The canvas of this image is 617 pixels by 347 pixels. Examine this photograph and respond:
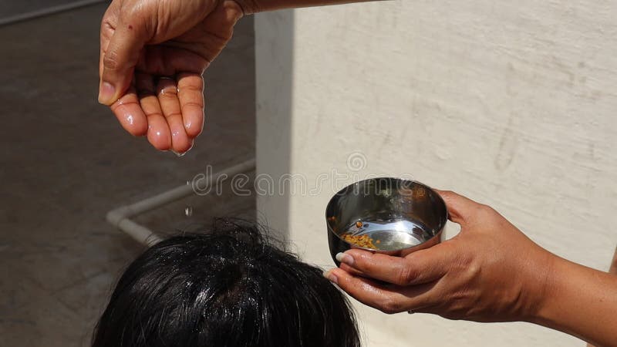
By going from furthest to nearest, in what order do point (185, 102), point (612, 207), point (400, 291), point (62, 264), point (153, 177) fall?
point (153, 177) → point (62, 264) → point (612, 207) → point (185, 102) → point (400, 291)

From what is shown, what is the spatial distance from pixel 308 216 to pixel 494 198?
83 cm

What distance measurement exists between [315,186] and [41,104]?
10.5 ft

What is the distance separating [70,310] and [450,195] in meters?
2.26

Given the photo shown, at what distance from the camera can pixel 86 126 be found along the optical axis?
4.86 meters

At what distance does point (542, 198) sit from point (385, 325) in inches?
34.8

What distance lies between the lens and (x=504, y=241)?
4.14ft

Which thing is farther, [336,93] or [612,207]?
[336,93]

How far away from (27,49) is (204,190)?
3.04 m

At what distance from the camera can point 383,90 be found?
2.39m

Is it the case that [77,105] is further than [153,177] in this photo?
Yes

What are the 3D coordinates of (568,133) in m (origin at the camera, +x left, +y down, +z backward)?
(-0.76, -0.12, -2.03)

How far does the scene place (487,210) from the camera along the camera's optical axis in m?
1.33

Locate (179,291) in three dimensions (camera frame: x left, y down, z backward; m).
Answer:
(0.23, 0.21, -1.22)

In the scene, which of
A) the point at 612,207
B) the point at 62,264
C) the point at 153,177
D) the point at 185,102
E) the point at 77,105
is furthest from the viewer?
the point at 77,105

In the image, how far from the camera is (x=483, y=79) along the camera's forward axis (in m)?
2.14

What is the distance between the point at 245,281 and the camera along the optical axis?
1226 millimetres

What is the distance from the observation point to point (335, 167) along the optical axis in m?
2.64

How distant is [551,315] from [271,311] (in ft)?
1.76

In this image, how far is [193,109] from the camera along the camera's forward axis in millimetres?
1645

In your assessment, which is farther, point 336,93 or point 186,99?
point 336,93

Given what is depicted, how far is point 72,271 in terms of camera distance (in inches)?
132

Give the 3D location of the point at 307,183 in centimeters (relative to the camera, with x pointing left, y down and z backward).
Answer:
(0, 4, -276)
